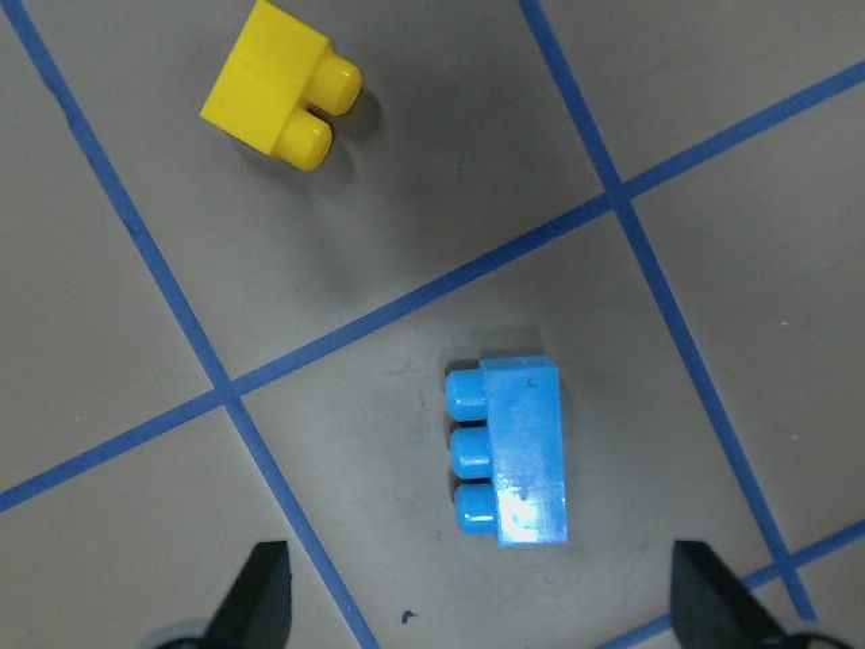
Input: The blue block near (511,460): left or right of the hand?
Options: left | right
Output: right
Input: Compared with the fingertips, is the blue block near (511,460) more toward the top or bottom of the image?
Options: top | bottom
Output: top
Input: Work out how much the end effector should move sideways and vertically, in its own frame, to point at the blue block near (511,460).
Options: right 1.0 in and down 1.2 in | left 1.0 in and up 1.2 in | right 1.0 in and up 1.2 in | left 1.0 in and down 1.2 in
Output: right 1.0 in and down 1.2 in
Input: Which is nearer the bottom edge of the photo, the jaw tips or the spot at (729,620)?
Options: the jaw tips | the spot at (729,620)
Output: the spot at (729,620)
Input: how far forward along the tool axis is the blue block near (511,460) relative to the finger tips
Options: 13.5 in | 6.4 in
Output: 6.4 in
